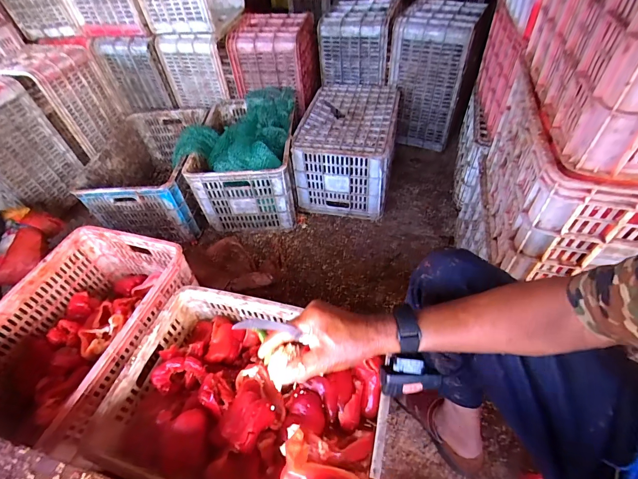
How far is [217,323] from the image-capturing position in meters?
0.786

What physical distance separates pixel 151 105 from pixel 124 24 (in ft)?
1.100

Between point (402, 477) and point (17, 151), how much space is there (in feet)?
5.428

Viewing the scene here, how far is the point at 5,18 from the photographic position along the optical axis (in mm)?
1477

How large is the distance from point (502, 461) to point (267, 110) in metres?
1.279

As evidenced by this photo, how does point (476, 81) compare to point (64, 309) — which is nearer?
point (64, 309)

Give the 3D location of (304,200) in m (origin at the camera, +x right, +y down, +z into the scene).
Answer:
(-0.055, -0.151, 1.274)

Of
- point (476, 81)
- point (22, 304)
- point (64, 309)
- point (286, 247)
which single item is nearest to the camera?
point (22, 304)

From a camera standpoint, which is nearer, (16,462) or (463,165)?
(16,462)

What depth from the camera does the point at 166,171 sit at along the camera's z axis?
5.146 feet

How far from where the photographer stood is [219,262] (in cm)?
114.3

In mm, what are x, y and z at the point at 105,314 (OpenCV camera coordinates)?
(-581, 206, 888)

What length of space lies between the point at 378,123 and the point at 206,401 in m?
1.057

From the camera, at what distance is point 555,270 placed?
2.102ft

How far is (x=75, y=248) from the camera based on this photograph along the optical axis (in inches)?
36.29

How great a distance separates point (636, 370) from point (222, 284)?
931 mm

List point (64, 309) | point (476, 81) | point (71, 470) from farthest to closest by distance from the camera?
point (476, 81), point (64, 309), point (71, 470)

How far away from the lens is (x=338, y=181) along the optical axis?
1.175 m

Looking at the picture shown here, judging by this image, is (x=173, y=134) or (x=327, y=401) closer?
(x=327, y=401)

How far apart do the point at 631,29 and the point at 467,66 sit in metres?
0.980

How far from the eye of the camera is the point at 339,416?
61.4cm

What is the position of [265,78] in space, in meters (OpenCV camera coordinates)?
(-0.224, -0.673, 1.365)

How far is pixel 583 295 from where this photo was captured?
0.347 m
